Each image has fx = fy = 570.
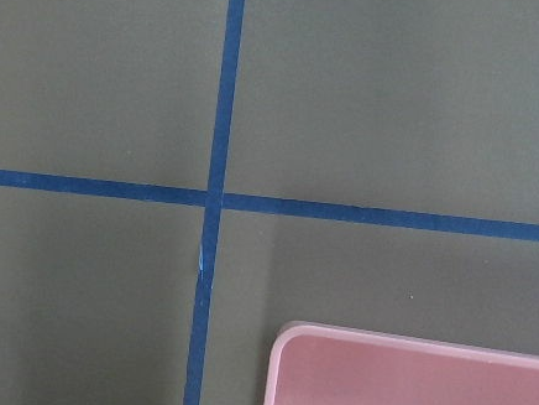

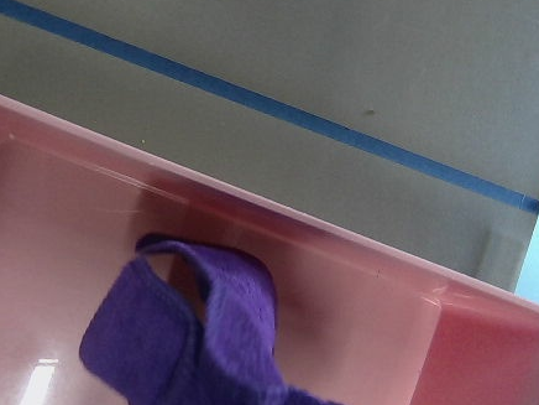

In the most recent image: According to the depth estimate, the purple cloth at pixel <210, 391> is 17.8 cm from the camera.
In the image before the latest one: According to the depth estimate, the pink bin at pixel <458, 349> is 26.1 cm from the camera.
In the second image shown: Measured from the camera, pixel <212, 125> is 35.2 cm away.
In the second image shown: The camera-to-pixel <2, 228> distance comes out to 31.8 cm.
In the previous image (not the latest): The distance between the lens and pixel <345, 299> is 35.0 cm.
